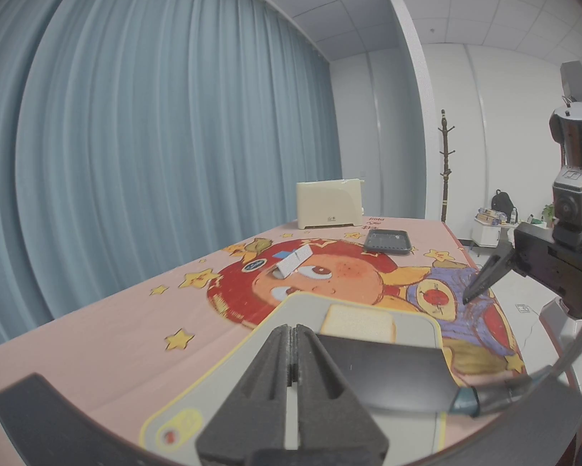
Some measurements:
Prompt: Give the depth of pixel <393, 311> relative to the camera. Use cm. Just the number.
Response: 20.4

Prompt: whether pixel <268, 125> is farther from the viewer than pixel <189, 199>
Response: Yes

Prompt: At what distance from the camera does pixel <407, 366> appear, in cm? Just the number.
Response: 12.4

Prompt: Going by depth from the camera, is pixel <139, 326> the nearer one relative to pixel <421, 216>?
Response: Yes

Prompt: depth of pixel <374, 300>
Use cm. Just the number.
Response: 23.9

